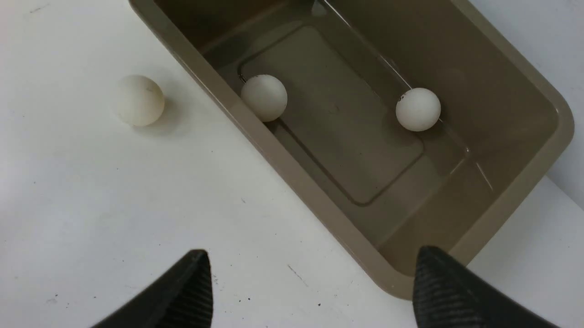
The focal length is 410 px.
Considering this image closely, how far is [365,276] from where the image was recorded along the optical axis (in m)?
0.345

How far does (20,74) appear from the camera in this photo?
0.337m

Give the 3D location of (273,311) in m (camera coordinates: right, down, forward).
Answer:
(-0.021, 0.108, 0.318)

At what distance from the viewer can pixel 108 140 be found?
335mm

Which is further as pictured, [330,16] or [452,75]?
[330,16]

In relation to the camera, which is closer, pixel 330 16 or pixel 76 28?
pixel 76 28

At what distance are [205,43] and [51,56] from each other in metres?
0.128

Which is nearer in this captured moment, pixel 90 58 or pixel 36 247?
pixel 36 247

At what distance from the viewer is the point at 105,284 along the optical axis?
298 mm

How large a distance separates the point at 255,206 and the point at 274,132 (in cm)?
7.0

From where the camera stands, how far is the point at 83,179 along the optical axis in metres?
0.320

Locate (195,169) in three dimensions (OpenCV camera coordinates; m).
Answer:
(-0.087, -0.001, 0.343)

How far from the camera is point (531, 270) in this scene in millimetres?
385

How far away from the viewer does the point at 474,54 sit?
353 millimetres

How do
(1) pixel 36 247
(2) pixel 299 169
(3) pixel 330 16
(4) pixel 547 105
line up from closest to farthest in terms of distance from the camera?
(2) pixel 299 169 < (1) pixel 36 247 < (4) pixel 547 105 < (3) pixel 330 16

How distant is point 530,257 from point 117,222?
0.364 metres

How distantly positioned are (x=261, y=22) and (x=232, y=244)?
0.722 ft

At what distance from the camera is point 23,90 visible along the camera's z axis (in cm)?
33.3

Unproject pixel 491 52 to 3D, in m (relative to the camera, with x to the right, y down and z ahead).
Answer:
(0.156, -0.098, 0.341)

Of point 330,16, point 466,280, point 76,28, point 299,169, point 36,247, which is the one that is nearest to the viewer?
point 466,280

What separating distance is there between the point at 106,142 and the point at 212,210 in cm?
10.1

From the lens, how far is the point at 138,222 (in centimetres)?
31.8

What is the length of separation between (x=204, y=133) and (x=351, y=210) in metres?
0.143
